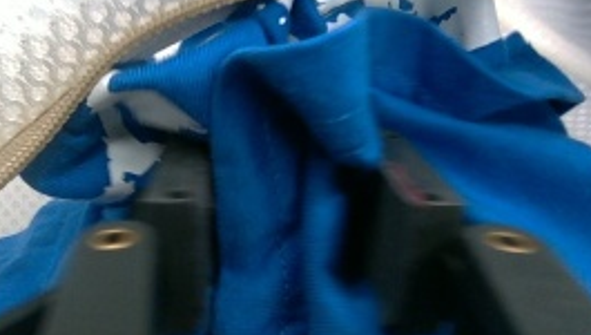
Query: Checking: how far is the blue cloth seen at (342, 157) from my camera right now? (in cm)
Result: 8 centimetres.
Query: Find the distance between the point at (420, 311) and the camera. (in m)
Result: 0.08 metres.
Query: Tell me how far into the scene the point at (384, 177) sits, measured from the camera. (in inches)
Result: 3 inches.
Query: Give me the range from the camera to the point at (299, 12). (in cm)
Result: 9 centimetres.
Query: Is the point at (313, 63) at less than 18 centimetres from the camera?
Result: Yes.
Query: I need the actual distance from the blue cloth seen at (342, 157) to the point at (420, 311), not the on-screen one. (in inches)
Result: 1 inch.
